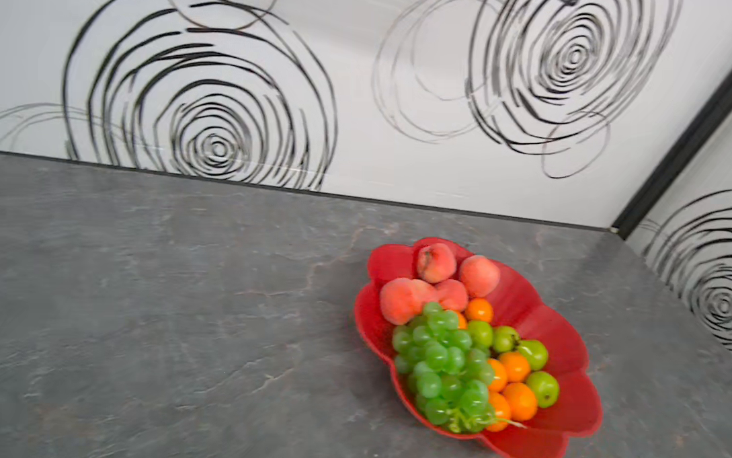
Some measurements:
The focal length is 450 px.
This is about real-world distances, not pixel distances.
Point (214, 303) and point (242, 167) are 24 centimetres apart.
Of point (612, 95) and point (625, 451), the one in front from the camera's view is point (625, 451).
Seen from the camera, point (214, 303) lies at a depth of 42 centimetres.
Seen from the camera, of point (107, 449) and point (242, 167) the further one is point (242, 167).
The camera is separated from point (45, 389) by 31 centimetres.
